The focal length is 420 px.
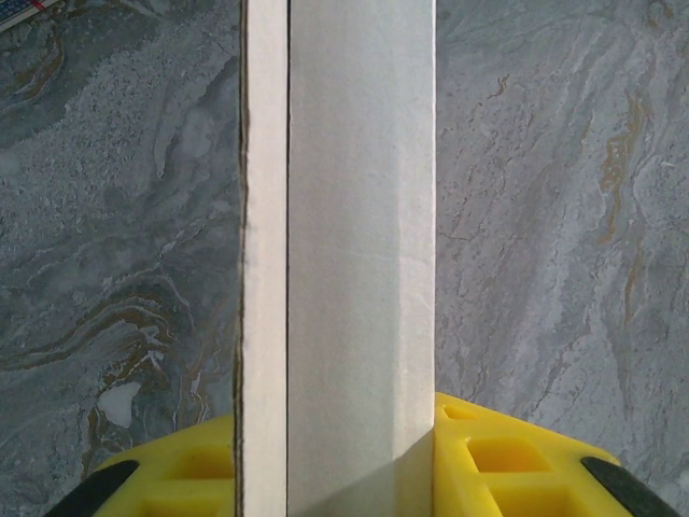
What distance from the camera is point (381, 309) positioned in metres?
0.07

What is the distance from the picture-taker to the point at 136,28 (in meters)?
0.20

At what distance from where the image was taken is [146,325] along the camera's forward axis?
200 mm

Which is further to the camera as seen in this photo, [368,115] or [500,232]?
[500,232]

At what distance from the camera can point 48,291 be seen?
0.655ft

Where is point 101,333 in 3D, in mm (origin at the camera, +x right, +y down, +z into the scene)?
(-118, 35, 199)

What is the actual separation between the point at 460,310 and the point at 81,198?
0.19 meters

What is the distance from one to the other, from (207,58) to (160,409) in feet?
0.56

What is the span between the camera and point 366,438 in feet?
0.22

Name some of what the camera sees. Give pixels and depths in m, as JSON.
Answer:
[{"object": "box panel", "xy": [345, 215], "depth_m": 0.068}]

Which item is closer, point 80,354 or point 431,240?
point 431,240

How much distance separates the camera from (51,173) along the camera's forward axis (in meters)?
0.20

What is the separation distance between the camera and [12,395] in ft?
0.65

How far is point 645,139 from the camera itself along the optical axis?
0.21 m

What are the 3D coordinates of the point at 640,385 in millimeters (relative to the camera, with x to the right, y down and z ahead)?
(140, 61, 202)

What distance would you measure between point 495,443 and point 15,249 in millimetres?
229

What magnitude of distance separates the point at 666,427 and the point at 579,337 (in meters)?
0.06
